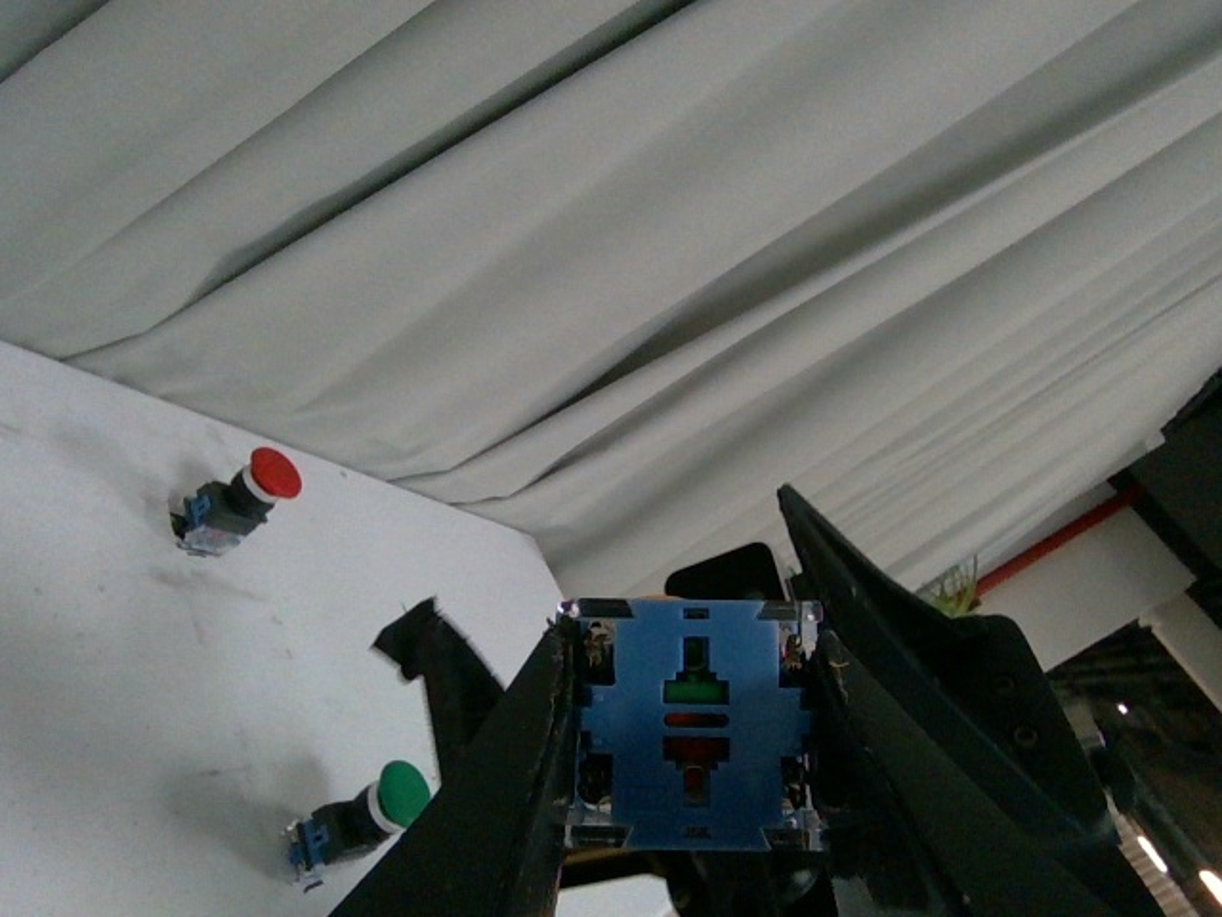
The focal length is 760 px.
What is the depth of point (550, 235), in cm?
55.6
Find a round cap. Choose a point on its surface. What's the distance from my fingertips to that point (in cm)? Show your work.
Where the fingertips would meet: at (678, 630), depth ~ 10.2 cm
Round cap: at (273, 472), depth ~ 47.3 cm
Forward = object depth - fingertip depth = 47.3 - 10.2 = 37.1 cm
Right of the fingertips ~ -22.0 cm
Down from the fingertips ~ -1.9 cm
Total distance = sqrt(forward**2 + right**2 + down**2) = sqrt(37.1**2 + (-22.0)**2 + (-1.9)**2) = 43.2 cm
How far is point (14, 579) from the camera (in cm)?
36.6
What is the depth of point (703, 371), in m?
0.805
